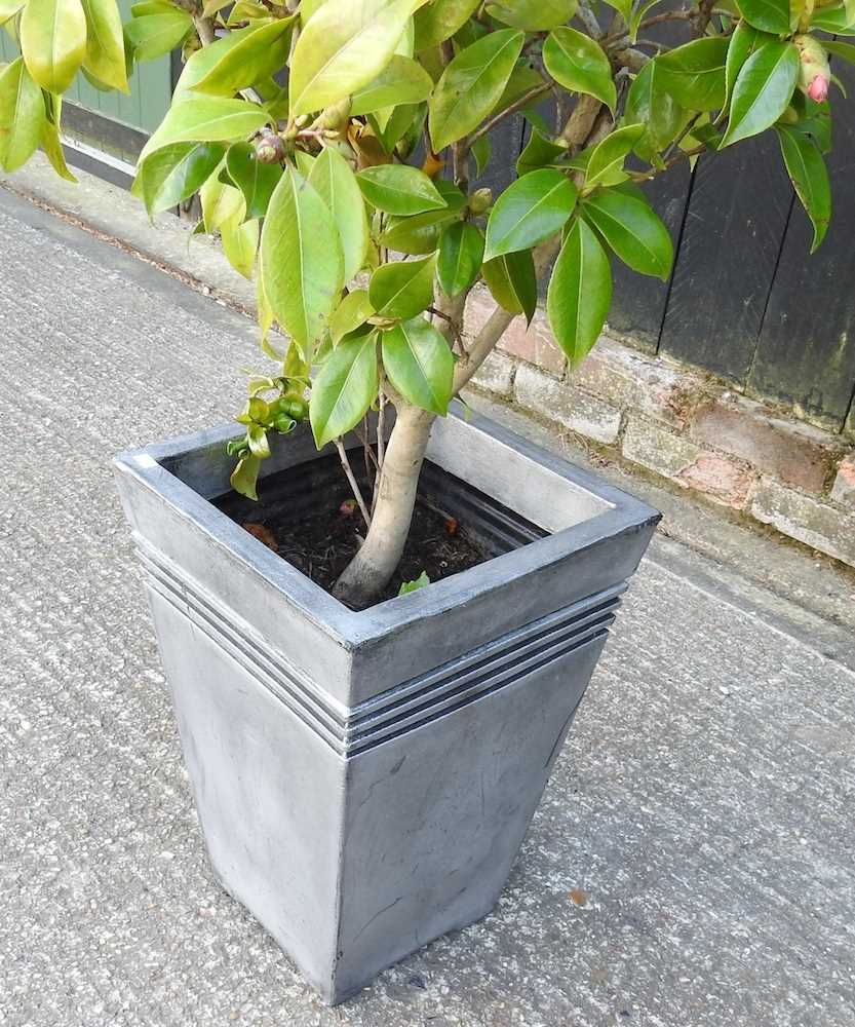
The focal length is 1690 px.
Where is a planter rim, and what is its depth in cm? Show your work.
Location: (410, 602)
Edge pixels: (118, 470), (652, 524)
Span in the image = sqrt((652 - 118)^2 + (524 - 470)^2) = 537 px
Actual span ≈ 40.5 cm
Depth = focal length * actual span / span in the image = 1690 * 40.5 / 537 = 127.5 cm
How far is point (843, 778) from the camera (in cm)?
174.8
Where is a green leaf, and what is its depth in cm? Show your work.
Location: (300, 261)
Edge pixels: (292, 168), (308, 359)
Span in the image = sqrt((308 - 292)^2 + (359 - 168)^2) = 192 px
Actual span ≈ 11.6 cm
Depth = focal length * actual span / span in the image = 1690 * 11.6 / 192 = 102.1 cm
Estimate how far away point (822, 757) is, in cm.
177.7
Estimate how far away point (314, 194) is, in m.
1.020
